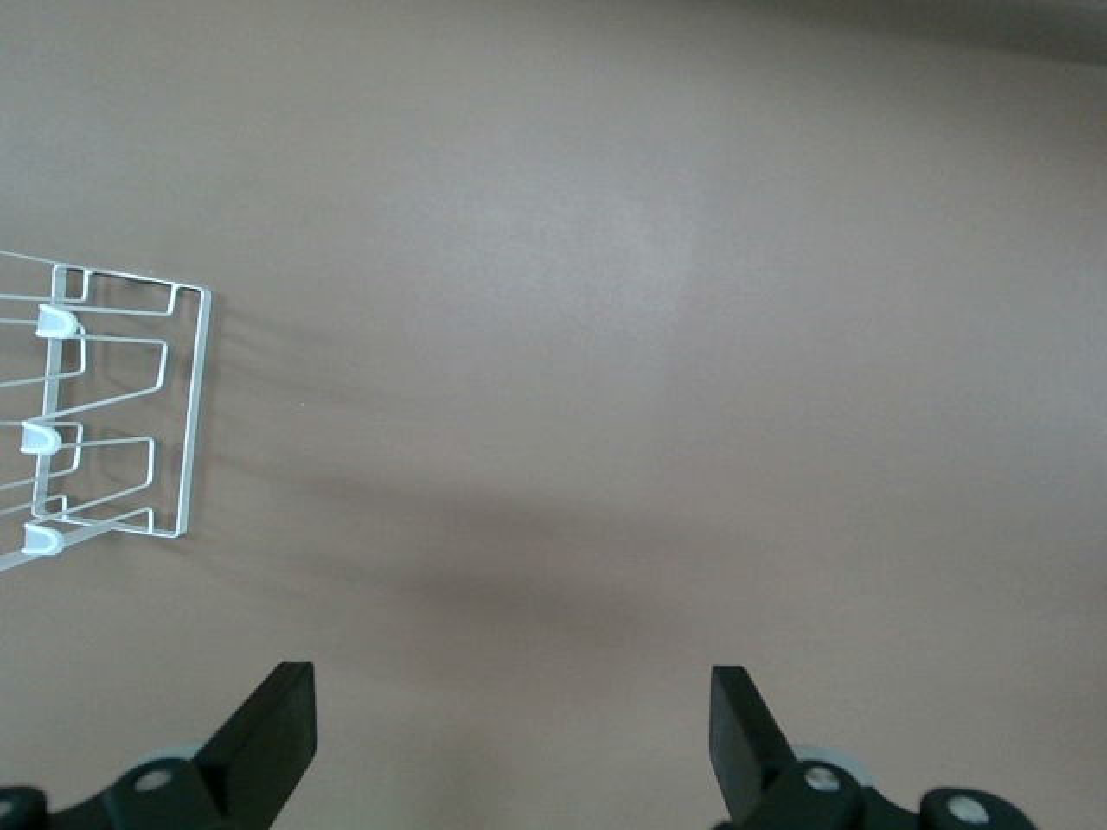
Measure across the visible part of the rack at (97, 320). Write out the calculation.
Real size ~ 23.4 cm
Edges: (105, 270), (105, 533)
Apparent size = 533 - 270 = 263 px
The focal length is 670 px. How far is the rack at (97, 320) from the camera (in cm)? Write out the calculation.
Depth = focal length * real size / apparent size = 670 * 23.4 / 263 = 59.6 cm
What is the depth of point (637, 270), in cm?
58.2
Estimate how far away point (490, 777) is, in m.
0.63
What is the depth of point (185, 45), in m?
0.57
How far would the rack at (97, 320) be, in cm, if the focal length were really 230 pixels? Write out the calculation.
Depth = focal length * real size / apparent size = 230 * 23.4 / 263 = 20.5 cm
